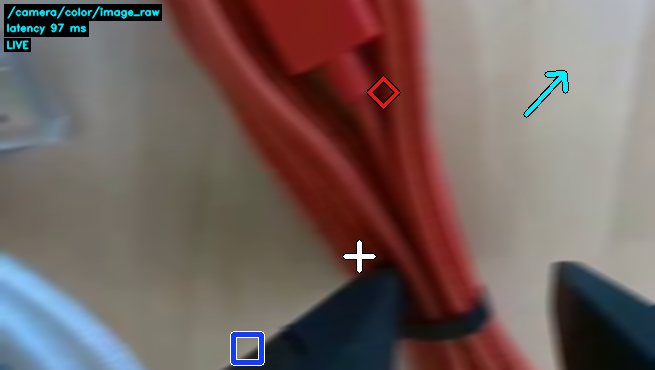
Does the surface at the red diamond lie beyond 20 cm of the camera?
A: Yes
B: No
B

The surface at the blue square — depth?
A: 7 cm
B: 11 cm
B

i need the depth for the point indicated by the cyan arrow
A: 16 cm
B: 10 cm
B

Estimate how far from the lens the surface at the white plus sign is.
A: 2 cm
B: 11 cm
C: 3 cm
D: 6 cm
B

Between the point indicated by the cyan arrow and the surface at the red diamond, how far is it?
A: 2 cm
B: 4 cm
B

